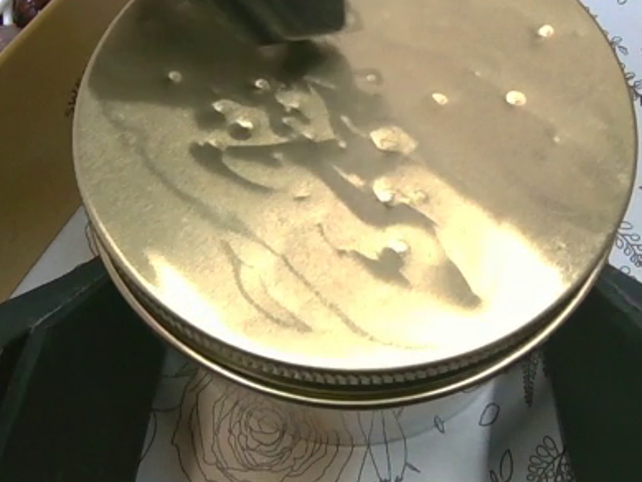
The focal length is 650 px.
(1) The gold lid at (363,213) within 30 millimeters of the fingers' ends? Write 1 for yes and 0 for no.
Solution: 0
